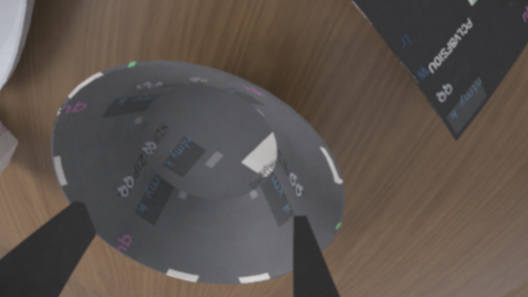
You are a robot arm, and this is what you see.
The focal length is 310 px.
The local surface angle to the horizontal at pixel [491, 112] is 0 deg.
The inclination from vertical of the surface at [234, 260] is 33 deg.
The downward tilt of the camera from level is 52 deg.
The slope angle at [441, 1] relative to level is 21 deg.
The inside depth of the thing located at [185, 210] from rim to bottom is 1.8 inches.
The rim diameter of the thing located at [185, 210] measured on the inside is 5.6 inches.
